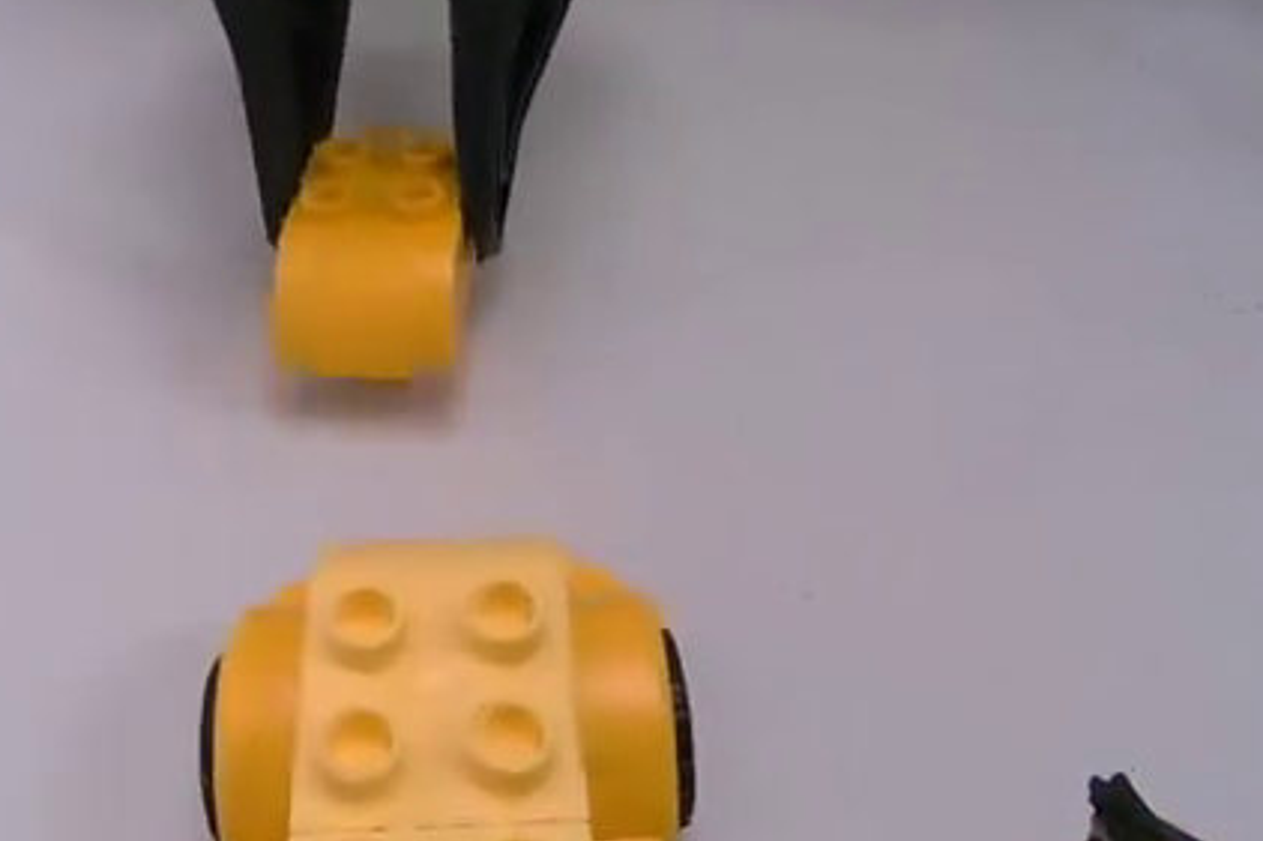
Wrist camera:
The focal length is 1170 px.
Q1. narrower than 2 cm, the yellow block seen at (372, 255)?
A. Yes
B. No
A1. B

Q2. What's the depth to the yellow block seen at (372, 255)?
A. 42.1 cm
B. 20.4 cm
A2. B

